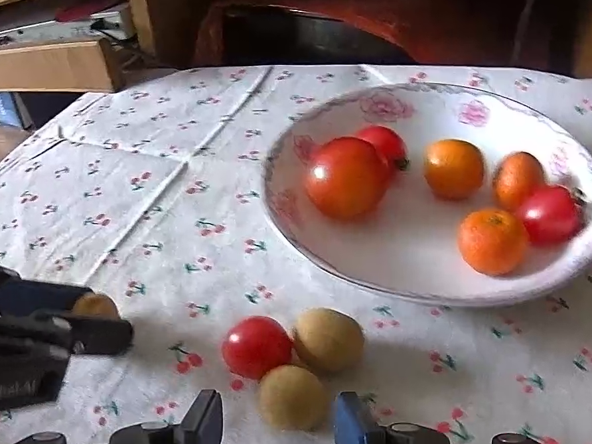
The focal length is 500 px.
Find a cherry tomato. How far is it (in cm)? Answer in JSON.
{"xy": [256, 344], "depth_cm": 19.9}
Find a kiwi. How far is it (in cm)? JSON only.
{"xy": [330, 341], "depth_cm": 19.5}
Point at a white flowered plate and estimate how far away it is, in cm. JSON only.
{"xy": [403, 251], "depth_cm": 24.1}
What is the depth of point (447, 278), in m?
0.222
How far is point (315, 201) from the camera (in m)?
0.246
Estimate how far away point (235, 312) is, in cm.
23.8
